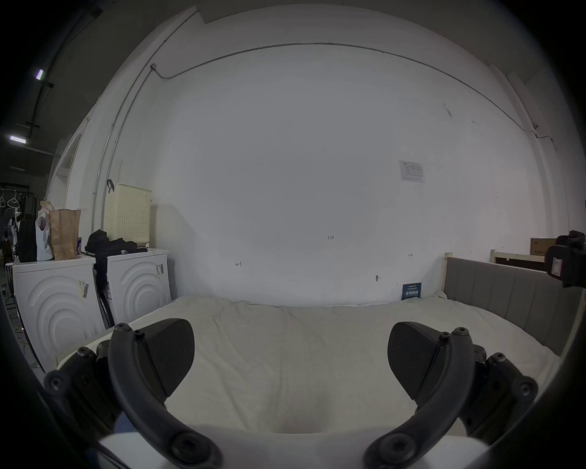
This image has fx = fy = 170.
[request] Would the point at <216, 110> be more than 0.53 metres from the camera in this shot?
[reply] yes
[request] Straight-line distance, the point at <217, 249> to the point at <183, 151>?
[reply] Approximately 0.96 metres.
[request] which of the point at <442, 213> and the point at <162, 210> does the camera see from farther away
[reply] I'd go with the point at <162, 210>.
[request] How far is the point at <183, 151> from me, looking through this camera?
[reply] Roughly 1.25 metres.
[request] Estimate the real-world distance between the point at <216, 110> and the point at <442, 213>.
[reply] roughly 2.15 metres
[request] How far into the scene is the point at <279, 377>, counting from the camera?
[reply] About 0.44 metres.
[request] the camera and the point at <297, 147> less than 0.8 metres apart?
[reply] no
